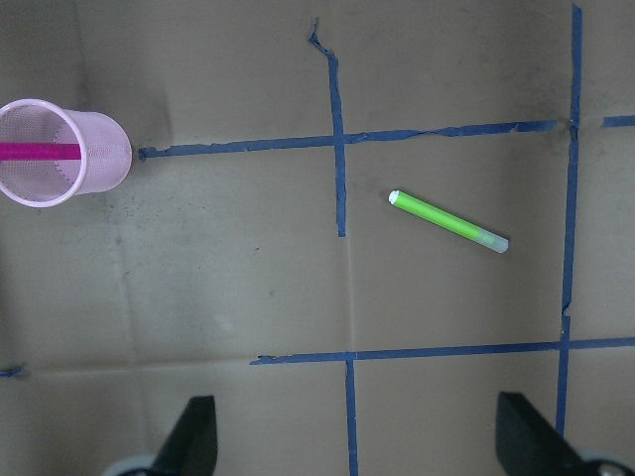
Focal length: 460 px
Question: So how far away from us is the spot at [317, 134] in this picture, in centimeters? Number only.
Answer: 47.0

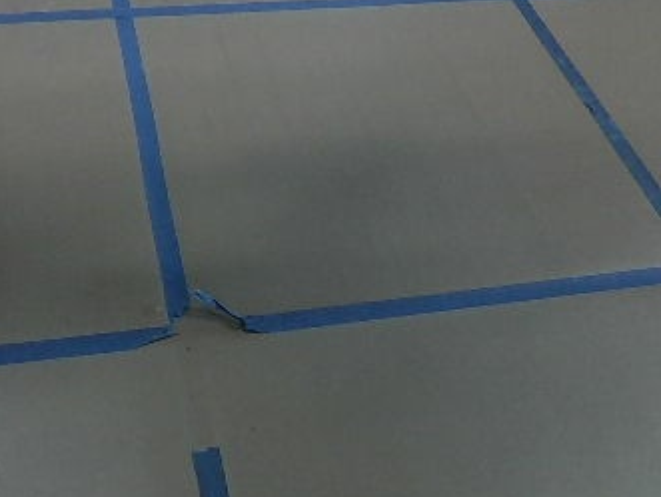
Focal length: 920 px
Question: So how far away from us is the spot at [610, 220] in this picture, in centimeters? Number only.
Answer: 44.3

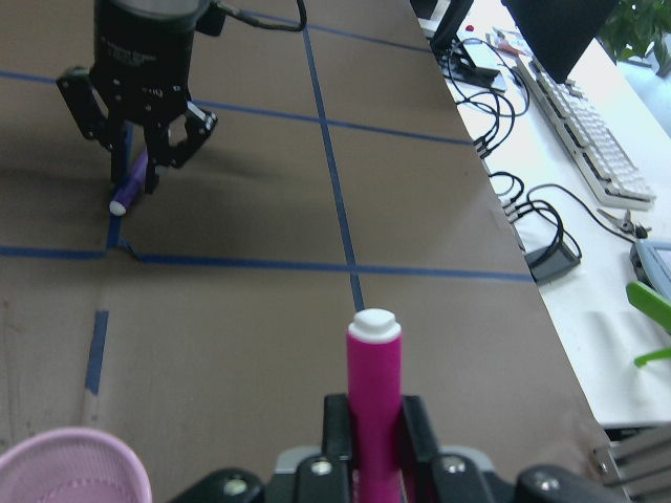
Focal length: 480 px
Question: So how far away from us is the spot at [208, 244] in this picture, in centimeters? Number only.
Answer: 48.9

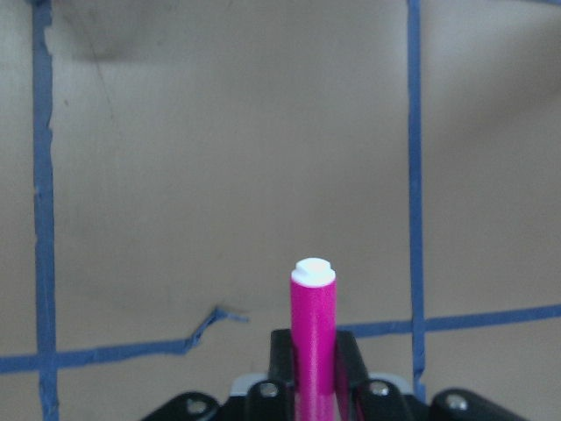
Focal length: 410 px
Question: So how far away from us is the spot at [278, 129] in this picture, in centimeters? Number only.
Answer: 26.6

